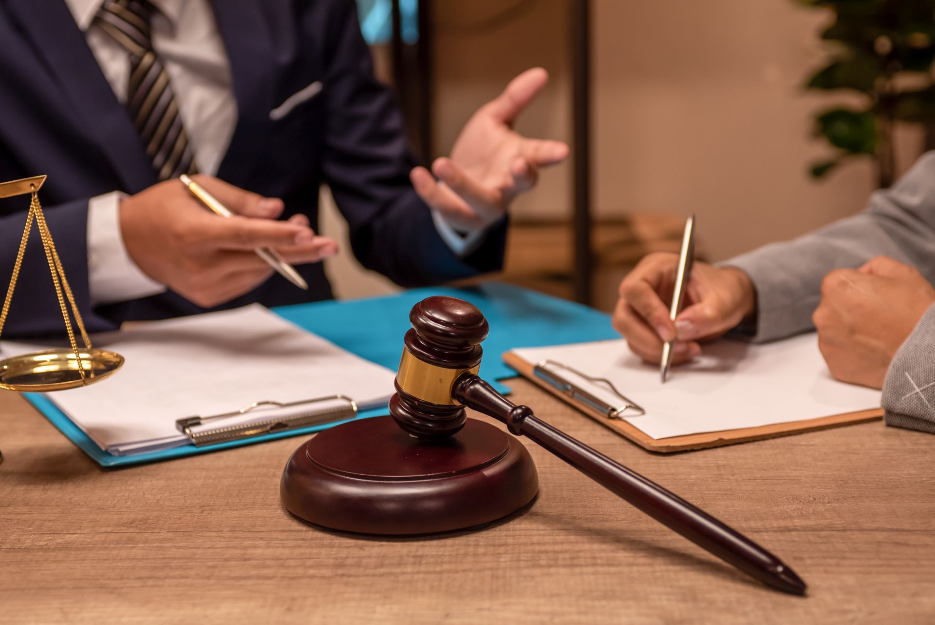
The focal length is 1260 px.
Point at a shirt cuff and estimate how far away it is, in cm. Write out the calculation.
Position in the image: (112, 256)
Edges: (97, 196), (123, 301)
Span in pixels = √((123 - 97)² + (301 - 196)²) = 108 px
Physical span ≈ 7.8 cm
Depth = focal length × physical span / span in pixels = 1260 × 7.8 / 108 = 91.0 cm
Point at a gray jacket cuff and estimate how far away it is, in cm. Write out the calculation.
Position in the image: (775, 296)
Edges: (757, 250), (791, 334)
Span in pixels = √((791 - 757)² + (334 - 250)²) = 91 px
Physical span ≈ 6.0 cm
Depth = focal length × physical span / span in pixels = 1260 × 6.0 / 91 = 83.1 cm
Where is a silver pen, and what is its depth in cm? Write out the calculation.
Position in the image: (680, 288)
Edges: (663, 380), (693, 215)
Span in pixels = √((693 - 663)² + (380 - 215)²) = 168 px
Physical span ≈ 10.4 cm
Depth = focal length × physical span / span in pixels = 1260 × 10.4 / 168 = 78.0 cm
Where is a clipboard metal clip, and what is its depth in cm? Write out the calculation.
Position in the image: (269, 423)
Edges: (181, 432), (355, 406)
Span in pixels = √((355 - 181)² + (432 - 406)²) = 176 px
Physical span ≈ 9.6 cm
Depth = focal length × physical span / span in pixels = 1260 × 9.6 / 176 = 68.7 cm
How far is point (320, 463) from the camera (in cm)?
59.1
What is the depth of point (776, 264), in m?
0.843
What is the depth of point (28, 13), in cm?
98.7
